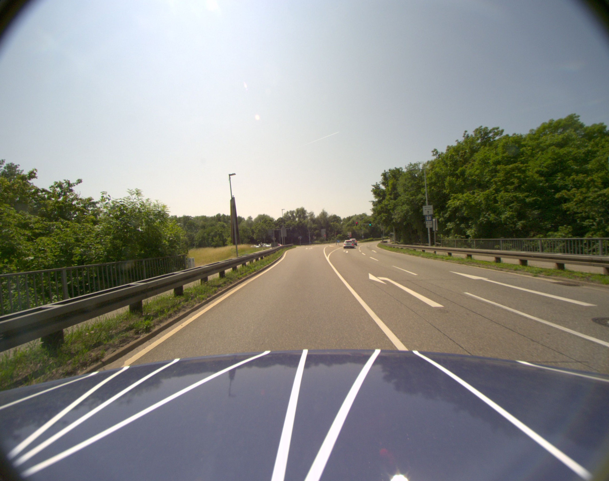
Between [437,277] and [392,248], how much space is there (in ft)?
66.6

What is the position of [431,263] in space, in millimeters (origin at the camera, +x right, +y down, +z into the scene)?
(7863, 1313, 13370)

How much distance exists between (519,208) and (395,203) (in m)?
14.1

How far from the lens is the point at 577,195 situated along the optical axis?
462 inches

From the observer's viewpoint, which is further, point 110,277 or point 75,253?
point 110,277

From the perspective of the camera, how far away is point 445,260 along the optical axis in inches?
537

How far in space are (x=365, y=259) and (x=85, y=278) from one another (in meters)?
15.9

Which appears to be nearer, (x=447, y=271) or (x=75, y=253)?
(x=75, y=253)

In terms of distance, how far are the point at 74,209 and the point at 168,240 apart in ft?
14.3

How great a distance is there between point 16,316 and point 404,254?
22.7 meters

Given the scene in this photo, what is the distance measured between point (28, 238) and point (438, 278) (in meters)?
15.8

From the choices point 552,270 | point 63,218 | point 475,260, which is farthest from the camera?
point 475,260

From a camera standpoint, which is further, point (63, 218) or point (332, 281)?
point (63, 218)

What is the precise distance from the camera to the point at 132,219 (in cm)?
758

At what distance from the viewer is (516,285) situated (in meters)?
7.02

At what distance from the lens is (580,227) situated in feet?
42.6

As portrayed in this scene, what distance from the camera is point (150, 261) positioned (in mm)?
8913

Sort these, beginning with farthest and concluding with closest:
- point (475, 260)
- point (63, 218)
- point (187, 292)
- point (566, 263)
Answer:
1. point (475, 260)
2. point (63, 218)
3. point (566, 263)
4. point (187, 292)

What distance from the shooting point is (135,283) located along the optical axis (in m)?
7.93

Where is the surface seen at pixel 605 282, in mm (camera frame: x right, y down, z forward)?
(8623, 1150, 6160)

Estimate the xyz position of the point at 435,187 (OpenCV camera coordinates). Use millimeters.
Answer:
(13558, -5779, 22394)

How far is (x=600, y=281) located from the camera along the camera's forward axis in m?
6.29

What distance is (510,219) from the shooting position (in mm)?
13529
